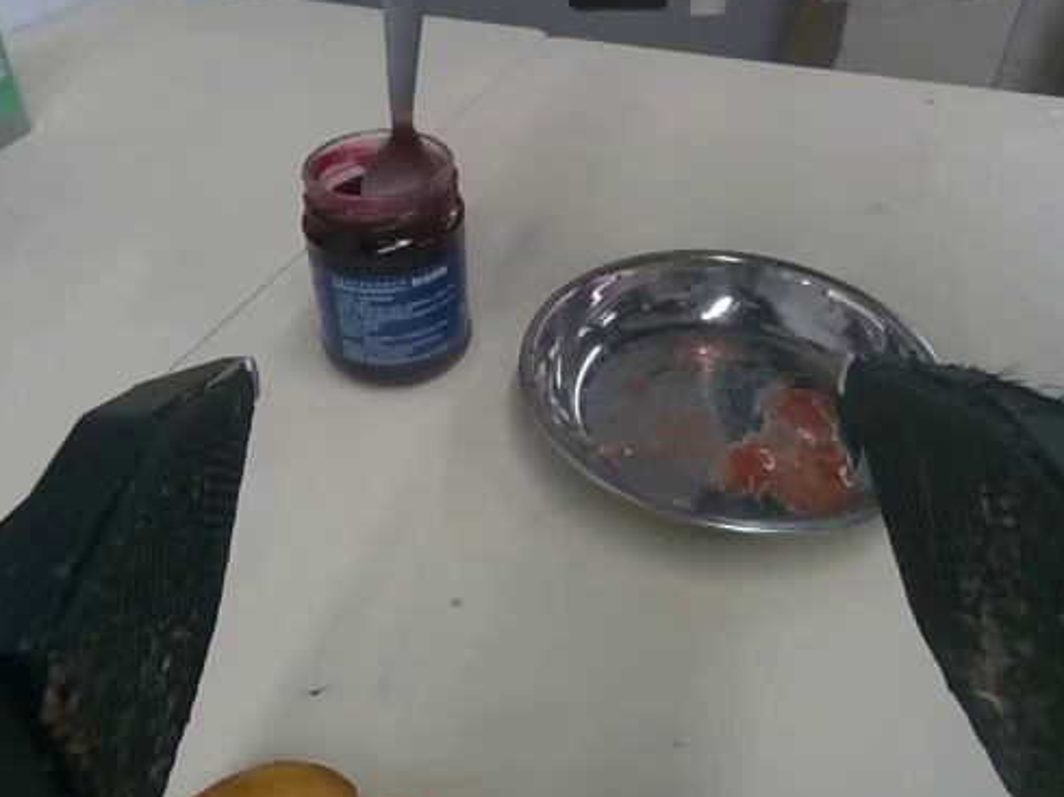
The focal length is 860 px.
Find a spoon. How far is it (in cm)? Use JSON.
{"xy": [402, 166], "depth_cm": 29.2}
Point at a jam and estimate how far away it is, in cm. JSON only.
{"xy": [387, 257], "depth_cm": 27.9}
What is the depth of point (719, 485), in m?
0.270
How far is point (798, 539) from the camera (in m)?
0.253
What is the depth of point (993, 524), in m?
0.073
